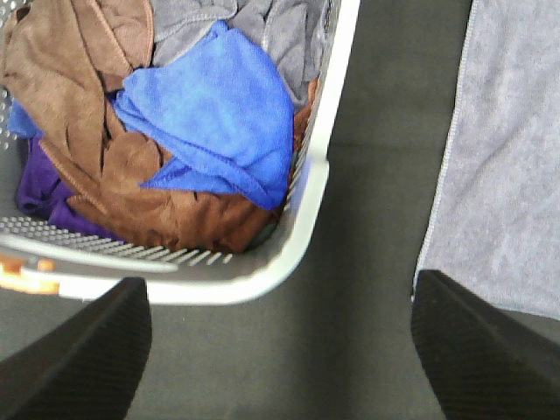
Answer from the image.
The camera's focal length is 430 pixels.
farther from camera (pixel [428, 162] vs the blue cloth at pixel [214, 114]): pixel [428, 162]
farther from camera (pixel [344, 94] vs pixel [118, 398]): pixel [344, 94]
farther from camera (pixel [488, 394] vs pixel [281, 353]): pixel [281, 353]
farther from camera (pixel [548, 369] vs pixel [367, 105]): pixel [367, 105]
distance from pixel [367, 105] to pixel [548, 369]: 0.363 metres
